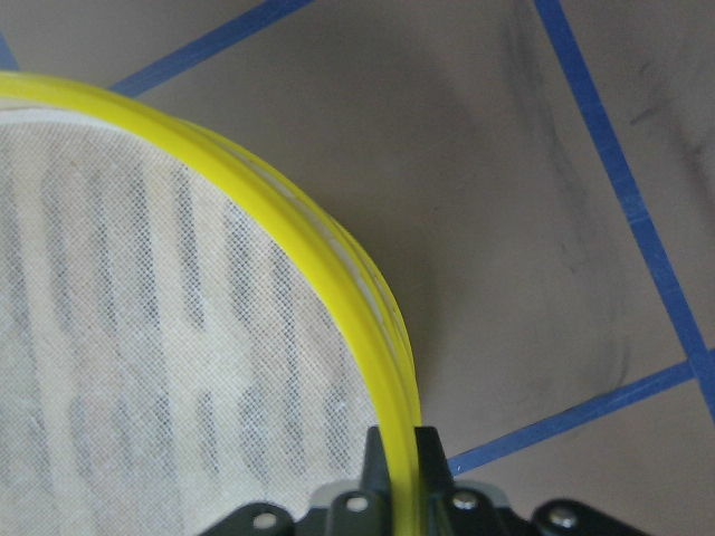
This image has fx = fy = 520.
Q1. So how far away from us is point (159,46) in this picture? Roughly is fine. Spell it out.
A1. two hundred forty-three millimetres

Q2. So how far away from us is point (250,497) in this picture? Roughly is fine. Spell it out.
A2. one hundred sixty-two millimetres

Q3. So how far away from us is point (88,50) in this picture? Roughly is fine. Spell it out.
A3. two hundred forty-six millimetres

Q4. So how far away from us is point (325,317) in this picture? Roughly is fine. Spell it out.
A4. one hundred fifty-two millimetres

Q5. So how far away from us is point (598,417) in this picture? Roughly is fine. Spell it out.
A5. two hundred fifty-two millimetres

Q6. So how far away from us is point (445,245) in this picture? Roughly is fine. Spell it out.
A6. two hundred forty-seven millimetres

